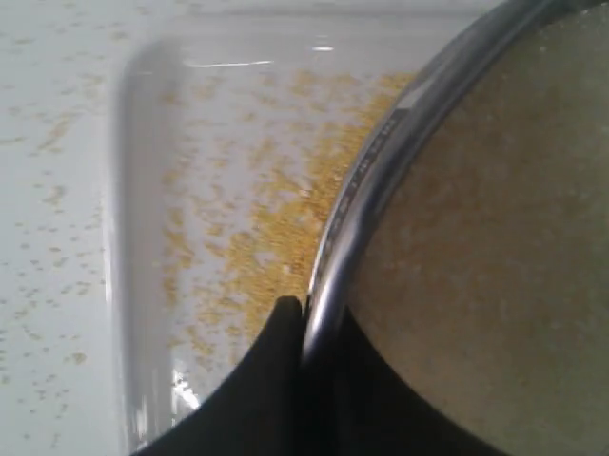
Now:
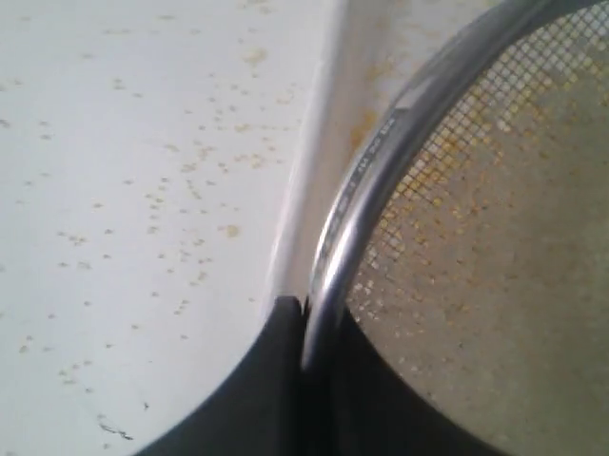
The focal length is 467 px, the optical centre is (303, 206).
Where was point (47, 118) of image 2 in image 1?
out of view
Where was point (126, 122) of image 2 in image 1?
out of view
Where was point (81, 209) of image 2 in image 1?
out of view
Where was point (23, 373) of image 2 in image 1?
out of view
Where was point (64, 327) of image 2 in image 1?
out of view
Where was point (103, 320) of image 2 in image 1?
out of view
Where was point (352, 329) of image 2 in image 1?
on the gripper
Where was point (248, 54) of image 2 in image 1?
[45, 195]
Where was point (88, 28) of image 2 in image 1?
out of view
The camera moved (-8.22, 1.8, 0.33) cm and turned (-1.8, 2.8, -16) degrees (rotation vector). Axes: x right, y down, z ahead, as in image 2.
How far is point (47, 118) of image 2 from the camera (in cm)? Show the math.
Same point in image 1: out of view, so can't triangulate
Depth by eye ≈ 17.1 cm
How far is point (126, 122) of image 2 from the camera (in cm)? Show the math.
Same point in image 1: out of view, so can't triangulate
Depth by eye ≈ 17.3 cm
